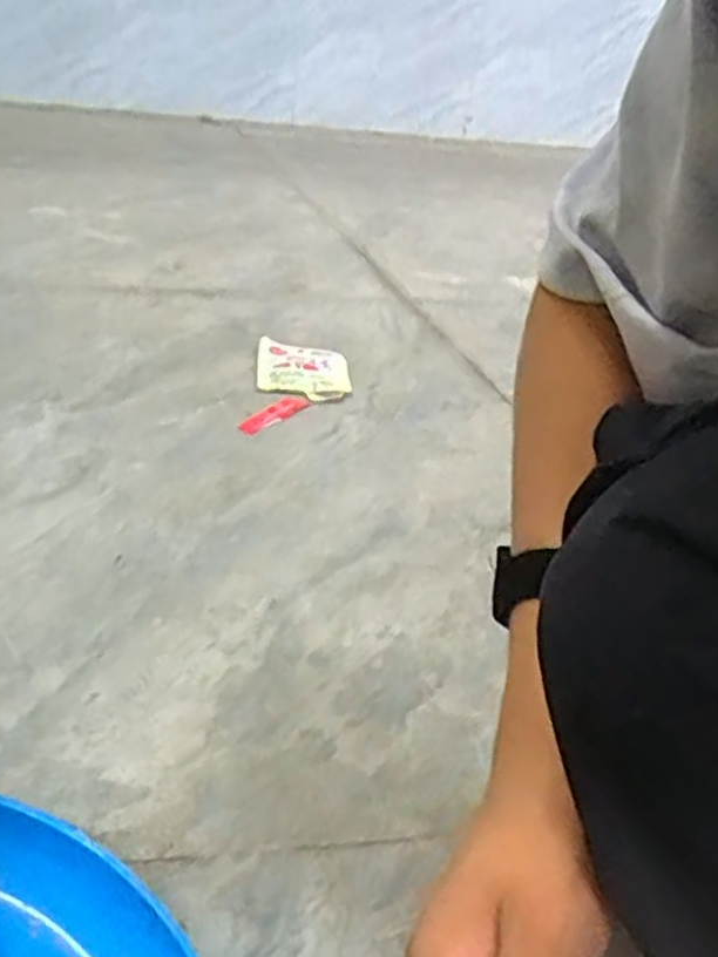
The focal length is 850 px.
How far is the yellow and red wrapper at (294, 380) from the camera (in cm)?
79.2
